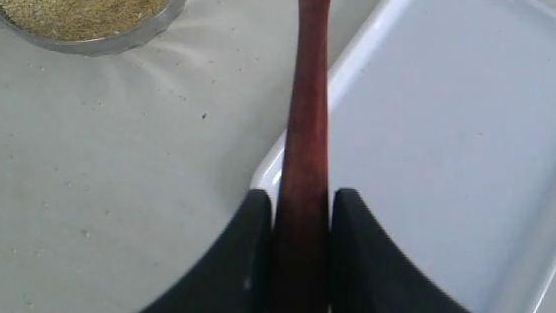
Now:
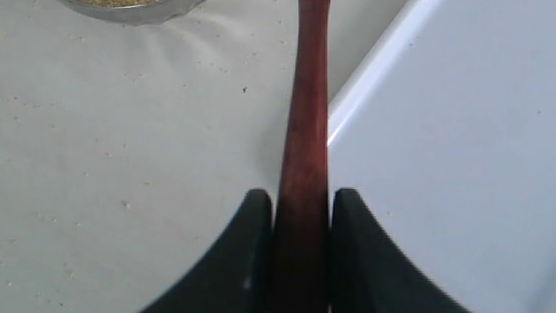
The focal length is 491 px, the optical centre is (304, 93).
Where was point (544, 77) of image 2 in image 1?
[485, 100]
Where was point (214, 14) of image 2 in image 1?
[173, 44]
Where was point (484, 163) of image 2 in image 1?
[432, 182]
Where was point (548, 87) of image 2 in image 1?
[489, 109]
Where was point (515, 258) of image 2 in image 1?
[462, 271]
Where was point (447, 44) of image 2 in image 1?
[397, 70]
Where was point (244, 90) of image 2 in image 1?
[203, 117]
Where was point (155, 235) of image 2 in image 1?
[115, 263]
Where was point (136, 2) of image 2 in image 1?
[94, 34]
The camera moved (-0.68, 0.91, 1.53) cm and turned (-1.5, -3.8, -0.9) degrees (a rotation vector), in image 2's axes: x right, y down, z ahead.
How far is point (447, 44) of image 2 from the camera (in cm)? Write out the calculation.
Match in image 1: (397, 70)
Lens distortion: small
Corrected for the turn = (397, 70) rotated by (1.5, 3.8, 0.9) degrees = (432, 58)
Disparity in x = 432 - 447 = -15 px
Pixels from centre = 432 - 304 = 128 px
Depth = (focal length * move right - pixels from centre * move ahead) / disparity = (491 * (-0.68) - 128 * 1.53) / (-15) = (-333.88 - 195.84) / (-15) = -529.72 / (-15) = 35.3 cm
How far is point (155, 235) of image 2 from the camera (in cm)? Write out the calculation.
Match in image 1: (115, 263)
Lens distortion: small
Corrected for the turn = (115, 263) rotated by (1.5, 3.8, 0.9) degrees = (150, 242)
Disparity in y = 242 - 235 = 7 px, too small to triangulate
Estimated depth ~ 31.5 cm
